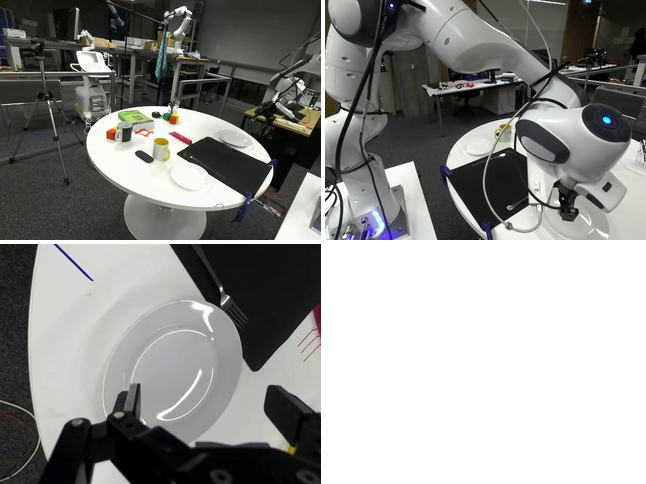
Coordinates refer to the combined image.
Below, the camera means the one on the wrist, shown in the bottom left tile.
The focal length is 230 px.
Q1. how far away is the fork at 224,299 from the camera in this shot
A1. 0.350 metres

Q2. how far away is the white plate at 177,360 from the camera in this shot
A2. 0.346 metres

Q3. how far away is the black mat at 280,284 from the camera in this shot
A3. 0.399 metres

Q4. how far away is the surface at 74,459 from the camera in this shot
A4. 0.083 metres

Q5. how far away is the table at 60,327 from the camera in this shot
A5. 0.261 metres

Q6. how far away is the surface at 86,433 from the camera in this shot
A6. 0.100 metres

